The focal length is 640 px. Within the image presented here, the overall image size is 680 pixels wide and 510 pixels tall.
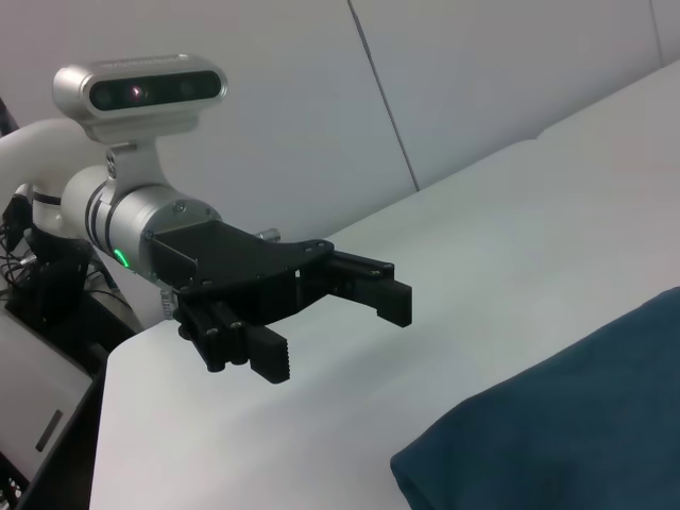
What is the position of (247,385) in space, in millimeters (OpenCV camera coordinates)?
(-90, 116, 585)

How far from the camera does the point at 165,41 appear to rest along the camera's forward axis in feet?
2.433

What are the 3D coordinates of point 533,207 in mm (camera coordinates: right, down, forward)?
(195, -52, 672)

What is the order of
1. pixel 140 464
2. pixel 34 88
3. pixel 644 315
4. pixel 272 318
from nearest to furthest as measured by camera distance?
pixel 272 318
pixel 644 315
pixel 140 464
pixel 34 88

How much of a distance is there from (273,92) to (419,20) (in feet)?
0.665

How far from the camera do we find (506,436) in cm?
39.2

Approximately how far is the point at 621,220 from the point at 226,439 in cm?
38.8

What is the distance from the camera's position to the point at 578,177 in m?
0.691

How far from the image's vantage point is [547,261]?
565 millimetres

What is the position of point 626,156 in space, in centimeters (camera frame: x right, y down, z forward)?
(29.7, -10.7, 68.9)

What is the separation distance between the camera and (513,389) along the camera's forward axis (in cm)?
42.5

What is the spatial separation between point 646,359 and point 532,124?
0.551m

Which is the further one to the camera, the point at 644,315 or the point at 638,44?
the point at 638,44

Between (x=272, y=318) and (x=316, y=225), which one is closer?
(x=272, y=318)

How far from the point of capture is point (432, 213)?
2.541 feet

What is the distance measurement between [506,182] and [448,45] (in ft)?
0.657

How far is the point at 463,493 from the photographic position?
0.367m

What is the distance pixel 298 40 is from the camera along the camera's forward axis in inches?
30.69

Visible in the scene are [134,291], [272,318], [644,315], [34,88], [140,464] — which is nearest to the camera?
[272,318]

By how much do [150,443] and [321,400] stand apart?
16.5cm

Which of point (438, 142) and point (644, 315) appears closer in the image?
point (644, 315)

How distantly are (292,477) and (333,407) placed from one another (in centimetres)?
7.0

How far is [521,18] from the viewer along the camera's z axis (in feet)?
2.742
